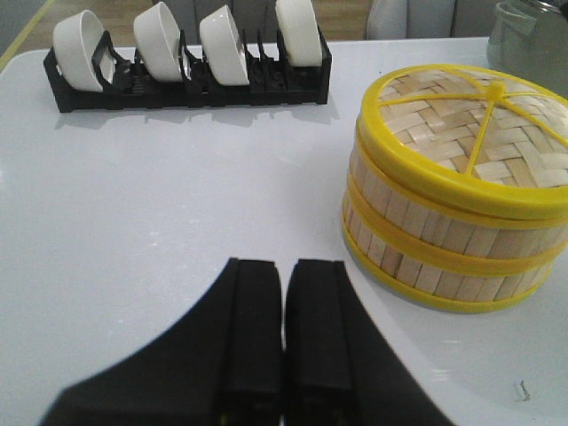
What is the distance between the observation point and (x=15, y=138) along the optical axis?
598 mm

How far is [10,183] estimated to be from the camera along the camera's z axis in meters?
0.530

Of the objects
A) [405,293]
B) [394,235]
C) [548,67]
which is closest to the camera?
[394,235]

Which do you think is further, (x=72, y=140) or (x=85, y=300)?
(x=72, y=140)

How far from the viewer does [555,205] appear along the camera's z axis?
0.322m

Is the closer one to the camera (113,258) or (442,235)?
(442,235)

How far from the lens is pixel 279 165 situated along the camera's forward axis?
1.878ft

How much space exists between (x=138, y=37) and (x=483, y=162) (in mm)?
493

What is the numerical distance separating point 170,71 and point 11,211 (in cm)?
28.2

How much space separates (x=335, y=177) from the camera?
55.9 centimetres

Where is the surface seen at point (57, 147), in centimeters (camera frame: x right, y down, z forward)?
(-30.3, -6.1, 58.5)

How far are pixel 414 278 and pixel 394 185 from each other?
97mm

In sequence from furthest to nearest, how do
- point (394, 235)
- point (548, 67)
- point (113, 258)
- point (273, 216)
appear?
point (548, 67) → point (273, 216) → point (113, 258) → point (394, 235)

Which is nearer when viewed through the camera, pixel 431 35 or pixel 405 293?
pixel 405 293

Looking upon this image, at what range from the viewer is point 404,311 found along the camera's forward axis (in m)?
0.411

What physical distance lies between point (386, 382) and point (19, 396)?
1.229 ft

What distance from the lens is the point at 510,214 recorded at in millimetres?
327

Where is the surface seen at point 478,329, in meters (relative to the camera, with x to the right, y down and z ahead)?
(0.177, 0.124, 0.400)

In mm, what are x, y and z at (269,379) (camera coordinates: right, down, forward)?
(-3, 32, 75)

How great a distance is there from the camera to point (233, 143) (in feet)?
1.988

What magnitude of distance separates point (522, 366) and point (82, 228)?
1.478 ft

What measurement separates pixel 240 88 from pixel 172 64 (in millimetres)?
103

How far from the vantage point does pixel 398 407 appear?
2.69 inches
